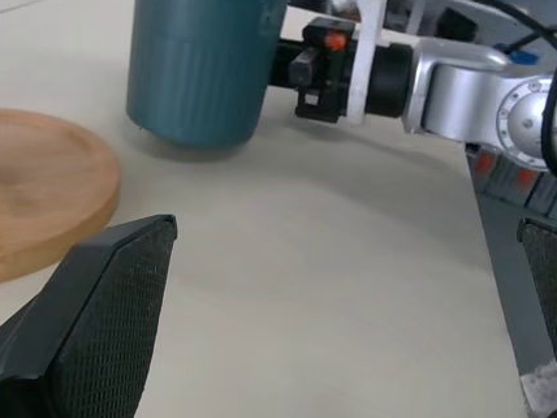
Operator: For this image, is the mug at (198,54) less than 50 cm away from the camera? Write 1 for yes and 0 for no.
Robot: 1
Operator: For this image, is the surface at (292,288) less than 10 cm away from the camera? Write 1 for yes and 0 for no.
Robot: 0
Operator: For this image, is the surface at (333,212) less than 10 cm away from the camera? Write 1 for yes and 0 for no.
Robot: 0
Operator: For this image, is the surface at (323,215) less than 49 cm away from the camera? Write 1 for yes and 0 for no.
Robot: 1
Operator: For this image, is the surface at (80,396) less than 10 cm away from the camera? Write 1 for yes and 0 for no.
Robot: 1
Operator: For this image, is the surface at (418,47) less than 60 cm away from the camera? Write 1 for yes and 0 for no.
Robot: 1
